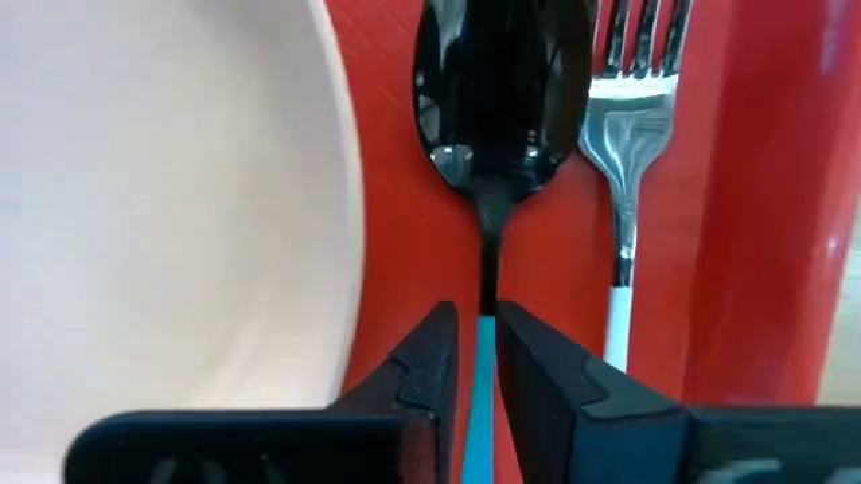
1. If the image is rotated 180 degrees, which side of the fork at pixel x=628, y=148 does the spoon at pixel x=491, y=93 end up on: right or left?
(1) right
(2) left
1
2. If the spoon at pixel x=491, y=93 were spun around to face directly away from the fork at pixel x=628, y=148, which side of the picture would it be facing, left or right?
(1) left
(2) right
1
